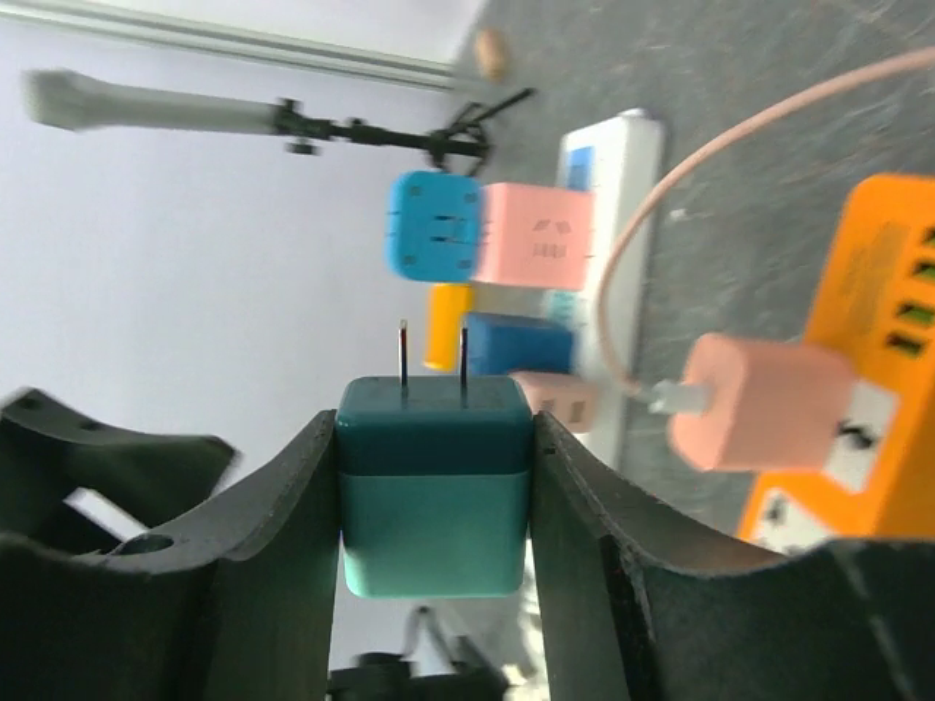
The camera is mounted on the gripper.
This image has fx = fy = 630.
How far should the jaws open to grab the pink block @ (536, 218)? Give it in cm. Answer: 6.4 cm
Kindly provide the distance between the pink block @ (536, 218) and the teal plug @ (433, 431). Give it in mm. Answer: 267 mm
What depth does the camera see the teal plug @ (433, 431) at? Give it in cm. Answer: 12.4 cm
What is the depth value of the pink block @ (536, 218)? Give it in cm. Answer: 36.8 cm
